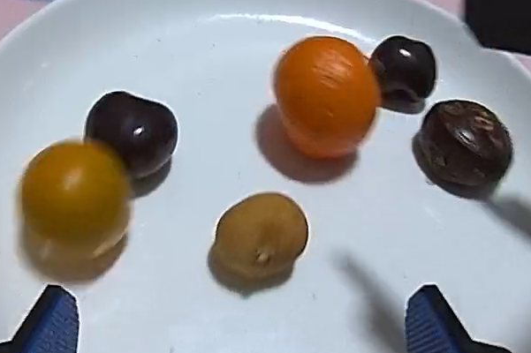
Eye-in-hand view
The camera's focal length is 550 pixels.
Question: Choose which is wider in reality, the small tan fruit at column 260, row 235 or the orange fruit at column 324, row 83.
Answer: the orange fruit

Question: In the image, to move the orange fruit at column 324, row 83 to the small tan fruit at column 260, row 235, is the direction down or up?
Answer: down

